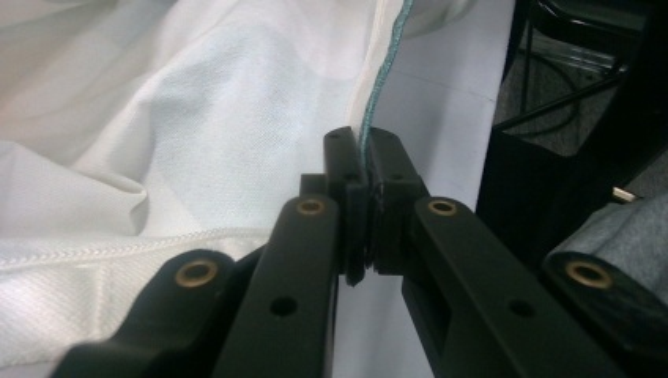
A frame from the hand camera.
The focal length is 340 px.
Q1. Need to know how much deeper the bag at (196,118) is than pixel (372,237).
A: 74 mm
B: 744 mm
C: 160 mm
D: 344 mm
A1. A

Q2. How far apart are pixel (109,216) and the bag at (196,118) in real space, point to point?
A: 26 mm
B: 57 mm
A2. B

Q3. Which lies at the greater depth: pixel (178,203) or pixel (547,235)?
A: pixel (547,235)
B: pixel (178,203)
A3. A

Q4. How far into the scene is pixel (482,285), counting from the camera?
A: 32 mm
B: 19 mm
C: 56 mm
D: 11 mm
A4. C

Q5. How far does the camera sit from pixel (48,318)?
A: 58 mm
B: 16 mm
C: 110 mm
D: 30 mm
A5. C

